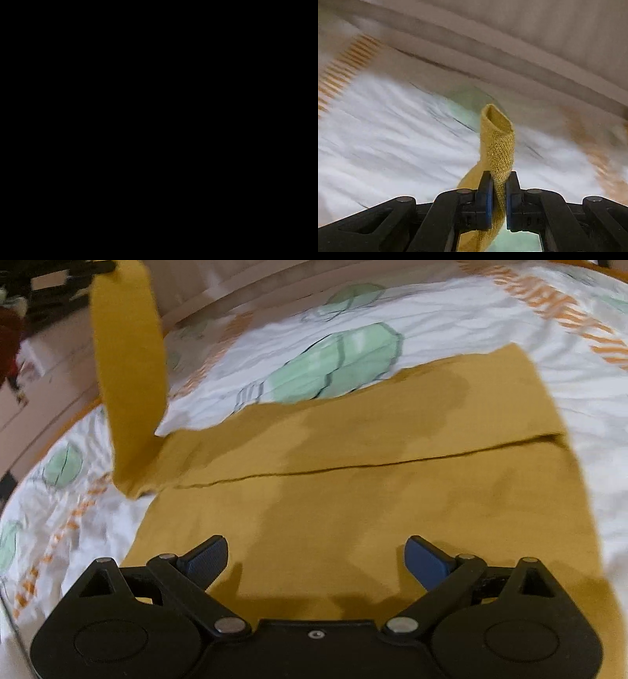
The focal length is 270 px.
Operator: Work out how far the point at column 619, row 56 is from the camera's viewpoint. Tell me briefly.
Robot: It's roughly 116.8 centimeters from the lens.
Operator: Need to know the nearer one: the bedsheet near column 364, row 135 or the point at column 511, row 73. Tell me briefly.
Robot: I'd say the bedsheet near column 364, row 135.
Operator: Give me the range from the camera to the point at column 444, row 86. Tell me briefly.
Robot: Its depth is about 92.6 centimeters.
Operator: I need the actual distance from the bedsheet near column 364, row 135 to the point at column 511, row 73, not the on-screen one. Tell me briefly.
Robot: Approximately 74.4 centimeters.
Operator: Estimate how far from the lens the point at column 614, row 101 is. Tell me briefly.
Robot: About 126.1 centimeters from the camera.
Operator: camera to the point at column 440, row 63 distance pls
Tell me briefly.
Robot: Roughly 108.8 centimeters from the viewpoint.
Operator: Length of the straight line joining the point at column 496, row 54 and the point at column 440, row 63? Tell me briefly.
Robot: The distance is about 24.7 centimeters.
